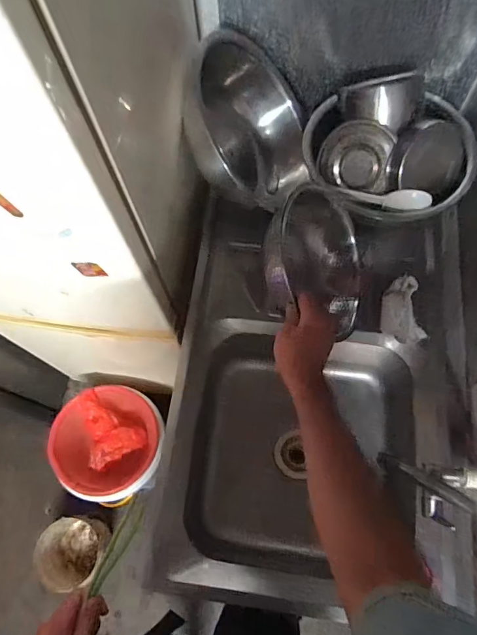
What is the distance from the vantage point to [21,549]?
55.82 inches

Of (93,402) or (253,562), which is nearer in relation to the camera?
(253,562)

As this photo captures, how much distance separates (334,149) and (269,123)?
157mm

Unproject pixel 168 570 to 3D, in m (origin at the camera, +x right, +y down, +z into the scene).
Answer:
(-0.115, 0.420, 0.635)

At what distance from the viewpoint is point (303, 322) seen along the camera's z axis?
525 millimetres

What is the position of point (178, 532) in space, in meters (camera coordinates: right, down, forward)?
(-0.104, 0.377, 0.674)

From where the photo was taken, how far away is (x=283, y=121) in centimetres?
89.6

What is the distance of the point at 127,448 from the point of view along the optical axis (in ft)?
3.954

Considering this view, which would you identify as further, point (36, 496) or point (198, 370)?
point (36, 496)

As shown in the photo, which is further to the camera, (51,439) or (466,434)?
(51,439)

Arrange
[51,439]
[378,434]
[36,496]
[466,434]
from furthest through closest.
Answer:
[36,496] > [51,439] > [378,434] > [466,434]

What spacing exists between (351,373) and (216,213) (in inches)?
18.93

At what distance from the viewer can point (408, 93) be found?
78.8cm

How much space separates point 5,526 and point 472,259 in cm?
173.1

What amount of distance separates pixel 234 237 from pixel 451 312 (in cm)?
47.4

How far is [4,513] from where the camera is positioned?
1474 mm

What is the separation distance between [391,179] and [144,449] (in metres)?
0.983

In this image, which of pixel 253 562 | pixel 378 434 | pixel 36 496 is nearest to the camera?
pixel 253 562

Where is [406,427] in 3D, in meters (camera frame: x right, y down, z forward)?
(0.332, 0.218, 0.773)

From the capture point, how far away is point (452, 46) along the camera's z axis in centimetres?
83.9

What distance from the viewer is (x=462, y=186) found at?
807mm

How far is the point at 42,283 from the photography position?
721 millimetres

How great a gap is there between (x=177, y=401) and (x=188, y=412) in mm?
31
